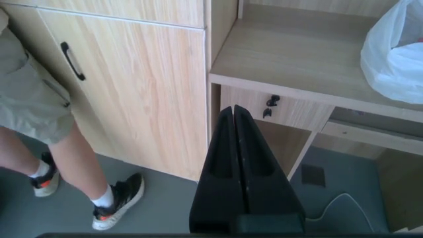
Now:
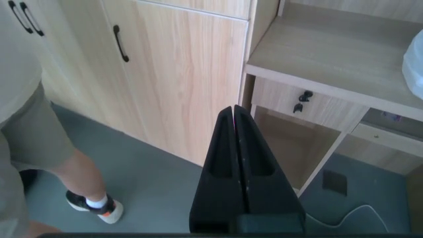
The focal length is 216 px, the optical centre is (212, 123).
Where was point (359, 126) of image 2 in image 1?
[328, 124]
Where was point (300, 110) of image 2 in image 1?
[269, 114]
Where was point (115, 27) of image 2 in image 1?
[63, 44]
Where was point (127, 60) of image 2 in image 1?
[83, 78]
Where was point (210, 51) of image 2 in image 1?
[170, 63]
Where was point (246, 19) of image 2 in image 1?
[202, 28]
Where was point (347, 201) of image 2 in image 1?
[326, 192]
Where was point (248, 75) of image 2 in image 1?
[212, 84]
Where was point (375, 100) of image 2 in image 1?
[339, 99]
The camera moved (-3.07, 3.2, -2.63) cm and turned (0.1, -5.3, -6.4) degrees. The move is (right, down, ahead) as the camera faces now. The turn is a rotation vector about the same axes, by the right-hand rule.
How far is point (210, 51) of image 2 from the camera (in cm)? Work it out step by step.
Same point in image 1: (170, 63)
Lens distortion: small
With the camera's turn undone = (170, 63) rotated by (-0.1, 5.3, 6.4) degrees = (197, 61)
Disparity in x = 197 - 210 = -13 px
Pixels from centre = 197 - 212 = -15 px
Depth = (focal length · move right - pixels from centre · move ahead) / disparity = (216 · (-3.07) - (-15) · (-2.63)) / (-13) = (-663.12 - 39.45) / (-13) = -702.57 / (-13) = 54.0 cm
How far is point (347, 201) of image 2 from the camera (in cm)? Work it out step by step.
Same point in image 1: (326, 192)
Lens distortion: small
With the camera's turn undone = (326, 192) rotated by (-0.1, 5.3, 6.4) degrees = (344, 210)
Disparity in y = 210 - 201 = 9 px, too small to triangulate
Depth by eye ≈ 96.4 cm
